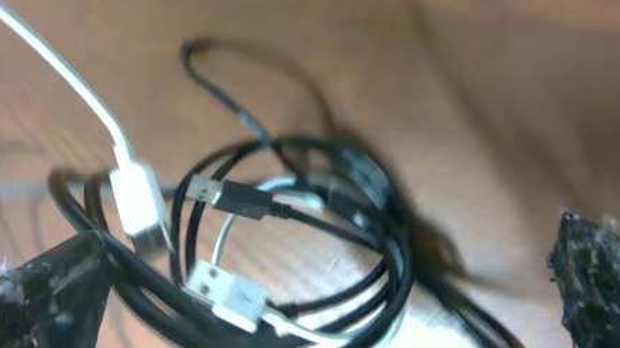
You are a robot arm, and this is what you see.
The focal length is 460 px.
- fingertips → the white plug at 137,202: 2 in.
